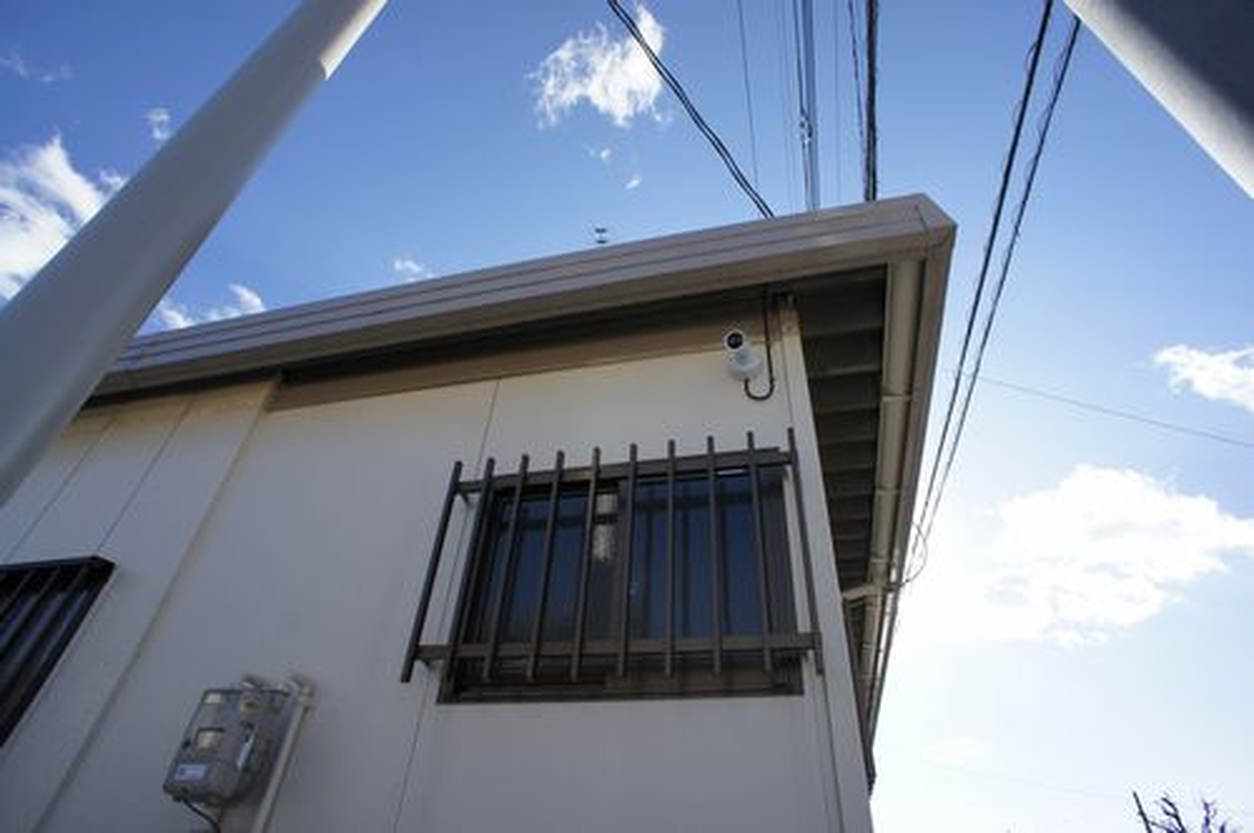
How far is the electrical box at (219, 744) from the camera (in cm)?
233.5
